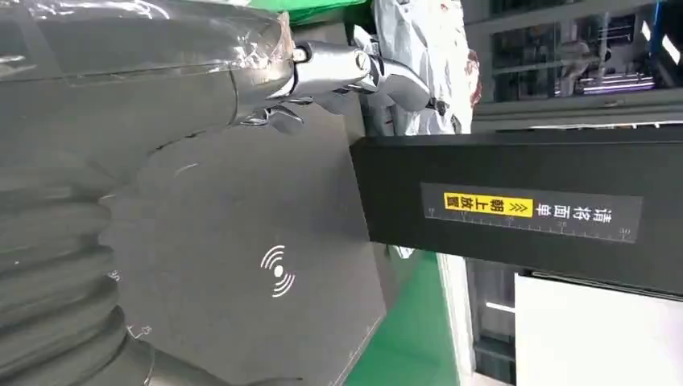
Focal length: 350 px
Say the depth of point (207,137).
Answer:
25.6 cm.
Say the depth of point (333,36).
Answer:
36.9 cm.
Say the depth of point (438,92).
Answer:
44.7 cm.
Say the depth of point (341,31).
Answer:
38.1 cm.
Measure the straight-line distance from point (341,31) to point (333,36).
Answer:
1.9 cm.
